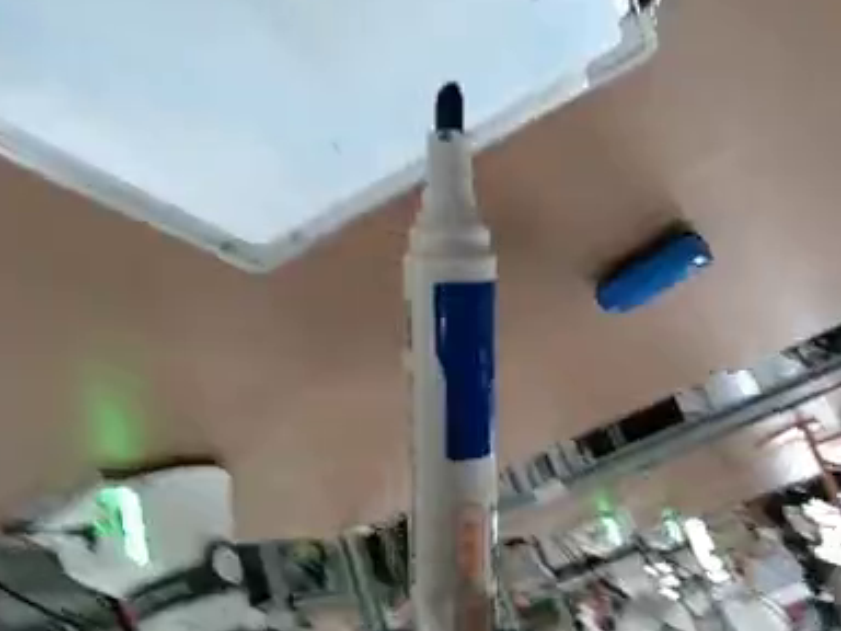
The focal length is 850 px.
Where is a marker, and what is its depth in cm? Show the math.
Position in the image: (450, 498)
Edges: (412, 477), (496, 477)
Span in the image = 496 - 412 = 84 px
Physical span: about 1.3 cm
Distance from the camera = focal length * physical span / span in the image = 850 * 1.3 / 84 = 13.2 cm
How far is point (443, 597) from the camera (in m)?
0.14
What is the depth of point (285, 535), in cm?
142.7
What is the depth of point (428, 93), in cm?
46.9
